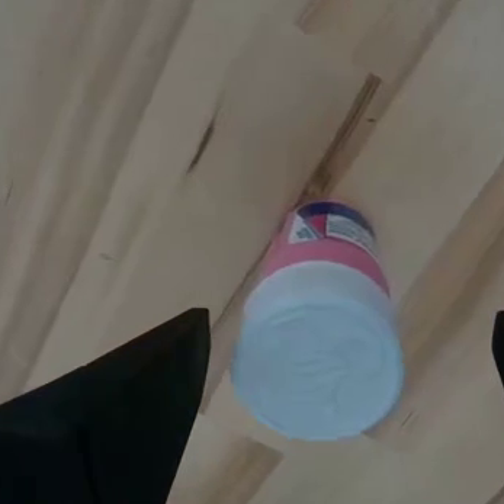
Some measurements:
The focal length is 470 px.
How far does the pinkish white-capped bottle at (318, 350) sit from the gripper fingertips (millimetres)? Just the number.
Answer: 15
